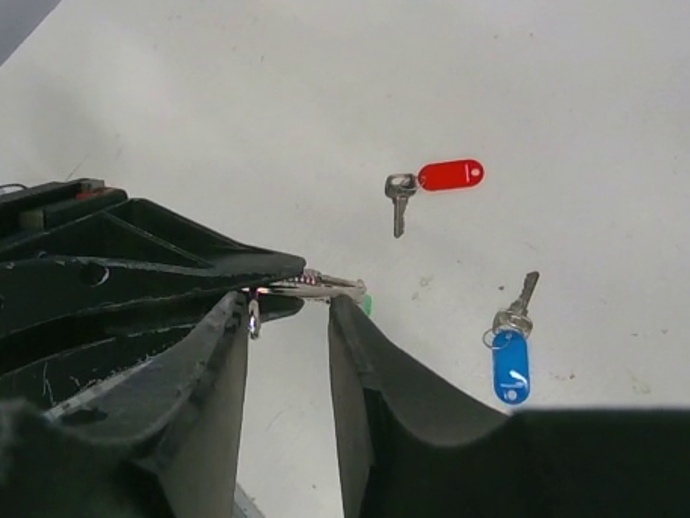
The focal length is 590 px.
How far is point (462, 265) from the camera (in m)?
0.427
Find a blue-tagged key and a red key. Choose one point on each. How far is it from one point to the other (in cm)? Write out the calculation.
Blue-tagged key: pixel (511, 323), depth ≈ 40.0 cm
Red key: pixel (458, 172), depth ≈ 44.9 cm
Offset across the image ≈ 11.1 cm
Depth offset = 44.9 − 40.0 = 4.9 cm
Total distance = √(offset across the image² + depth offset²) = √(11.1² + 4.9²) = 12.1 cm
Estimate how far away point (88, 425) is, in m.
0.067
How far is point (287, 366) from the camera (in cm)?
44.7
